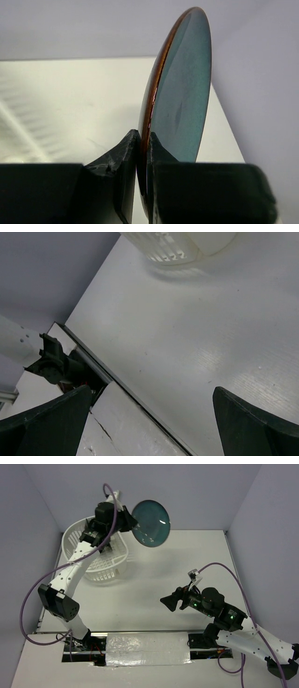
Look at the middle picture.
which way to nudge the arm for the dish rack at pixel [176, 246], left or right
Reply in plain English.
That's right.

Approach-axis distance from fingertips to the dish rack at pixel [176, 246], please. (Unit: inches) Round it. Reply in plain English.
Estimated 15 inches.

